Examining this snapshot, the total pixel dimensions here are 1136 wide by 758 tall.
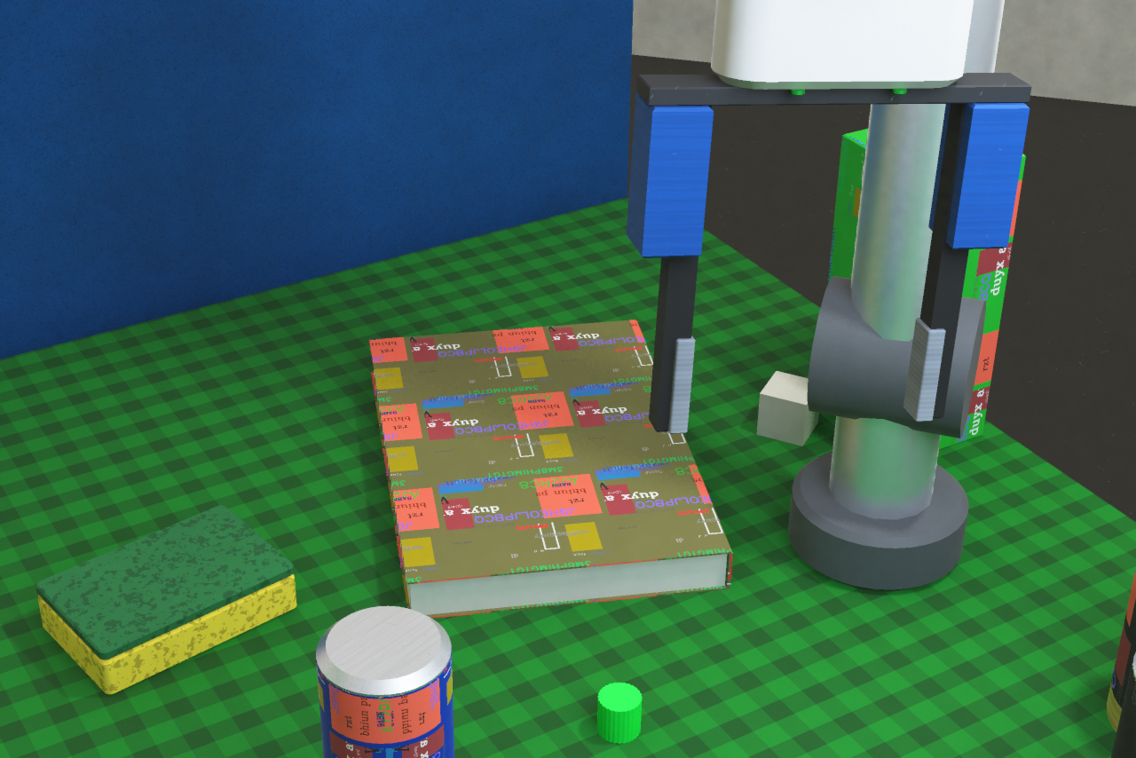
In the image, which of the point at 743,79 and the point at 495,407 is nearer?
the point at 743,79

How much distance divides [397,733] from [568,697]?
0.642 feet

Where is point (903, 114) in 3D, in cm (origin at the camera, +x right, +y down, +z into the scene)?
(15.7, -12.4, 85.0)

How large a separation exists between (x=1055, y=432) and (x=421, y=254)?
4.047 feet

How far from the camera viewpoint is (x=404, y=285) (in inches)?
48.94

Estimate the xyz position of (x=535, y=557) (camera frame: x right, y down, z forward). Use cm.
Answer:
(-1.7, 9.2, 94.2)

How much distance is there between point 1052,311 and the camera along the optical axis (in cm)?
254.4

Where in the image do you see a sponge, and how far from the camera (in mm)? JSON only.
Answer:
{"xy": [166, 597], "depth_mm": 903}

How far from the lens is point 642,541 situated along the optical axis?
3.132ft

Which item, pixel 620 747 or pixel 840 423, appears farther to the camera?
pixel 840 423

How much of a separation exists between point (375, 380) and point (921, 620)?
355 mm

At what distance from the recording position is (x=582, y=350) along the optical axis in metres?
1.123

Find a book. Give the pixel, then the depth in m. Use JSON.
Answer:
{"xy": [538, 472], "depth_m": 1.008}

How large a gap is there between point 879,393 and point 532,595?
206mm

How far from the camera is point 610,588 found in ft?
3.116

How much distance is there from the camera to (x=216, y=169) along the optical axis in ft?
4.025

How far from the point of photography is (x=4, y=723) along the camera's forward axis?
34.09 inches

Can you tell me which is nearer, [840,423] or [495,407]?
[840,423]

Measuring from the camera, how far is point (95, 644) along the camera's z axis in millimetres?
872
